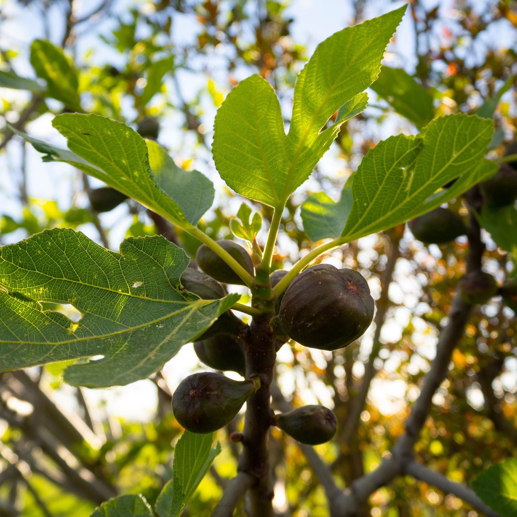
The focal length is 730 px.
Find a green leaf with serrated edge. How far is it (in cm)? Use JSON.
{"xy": [313, 107], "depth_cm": 29.8}
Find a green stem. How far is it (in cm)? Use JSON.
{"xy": [305, 263], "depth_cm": 33.7}
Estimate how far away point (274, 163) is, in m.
0.313
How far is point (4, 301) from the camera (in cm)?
29.3
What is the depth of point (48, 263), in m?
0.303
